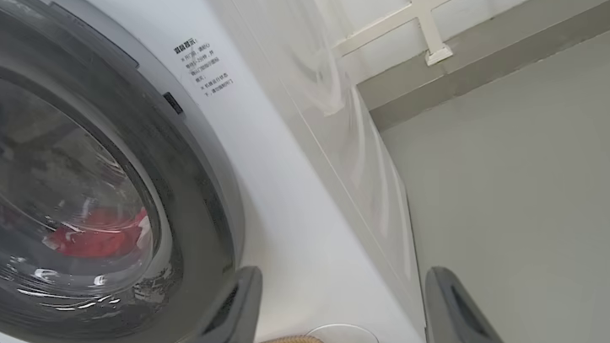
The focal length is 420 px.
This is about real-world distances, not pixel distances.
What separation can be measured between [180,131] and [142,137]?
0.04 meters

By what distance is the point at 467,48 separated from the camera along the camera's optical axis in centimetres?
123.9

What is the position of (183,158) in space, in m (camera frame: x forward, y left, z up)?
(0.374, 0.106, 0.009)

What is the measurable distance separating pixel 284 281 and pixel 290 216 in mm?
103

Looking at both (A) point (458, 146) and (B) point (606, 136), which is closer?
(B) point (606, 136)

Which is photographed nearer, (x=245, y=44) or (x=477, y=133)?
(x=245, y=44)

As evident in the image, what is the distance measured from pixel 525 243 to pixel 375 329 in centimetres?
30.6

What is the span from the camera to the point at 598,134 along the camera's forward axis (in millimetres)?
772

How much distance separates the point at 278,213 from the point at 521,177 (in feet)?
1.85

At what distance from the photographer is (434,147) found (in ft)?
3.41

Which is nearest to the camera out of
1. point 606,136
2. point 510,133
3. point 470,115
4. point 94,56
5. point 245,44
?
point 94,56

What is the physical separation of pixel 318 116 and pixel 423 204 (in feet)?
1.50

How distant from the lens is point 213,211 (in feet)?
1.31

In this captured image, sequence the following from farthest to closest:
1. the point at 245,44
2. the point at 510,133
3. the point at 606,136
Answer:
the point at 510,133
the point at 606,136
the point at 245,44

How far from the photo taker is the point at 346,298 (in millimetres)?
516

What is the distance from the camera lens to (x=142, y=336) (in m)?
0.53

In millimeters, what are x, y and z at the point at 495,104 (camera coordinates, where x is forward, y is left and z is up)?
(1059, -479, 167)

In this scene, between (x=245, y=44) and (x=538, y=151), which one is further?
(x=538, y=151)

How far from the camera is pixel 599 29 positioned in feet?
3.50

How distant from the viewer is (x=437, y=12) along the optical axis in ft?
4.35

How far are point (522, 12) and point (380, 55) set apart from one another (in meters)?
0.42

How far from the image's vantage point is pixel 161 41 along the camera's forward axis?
379 mm

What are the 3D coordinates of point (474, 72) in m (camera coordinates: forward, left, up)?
(1.165, -0.461, 0.266)
